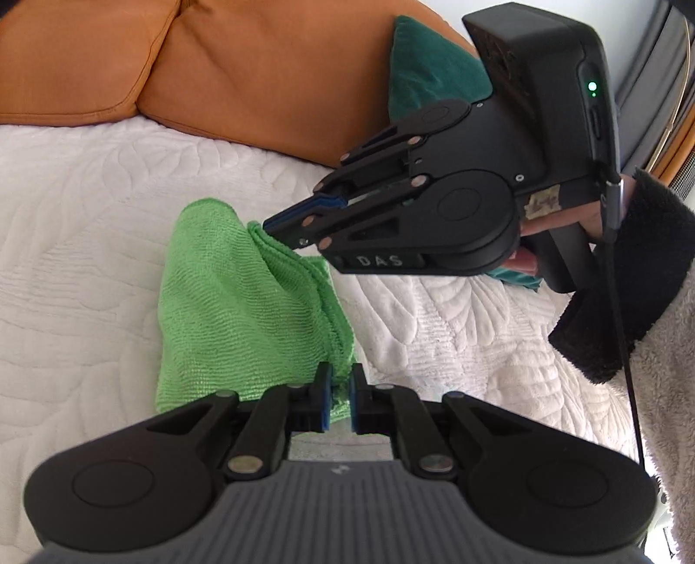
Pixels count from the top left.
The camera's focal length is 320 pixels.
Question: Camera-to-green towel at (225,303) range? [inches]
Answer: Approx. 5.7 in.

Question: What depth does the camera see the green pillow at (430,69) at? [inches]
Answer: Approx. 13.5 in.

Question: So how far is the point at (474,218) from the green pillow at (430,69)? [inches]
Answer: Approx. 14.4 in.

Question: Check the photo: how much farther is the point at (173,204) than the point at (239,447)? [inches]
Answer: Approx. 6.8 in.

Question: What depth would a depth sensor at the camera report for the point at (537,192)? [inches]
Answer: Approx. 3.9 in.

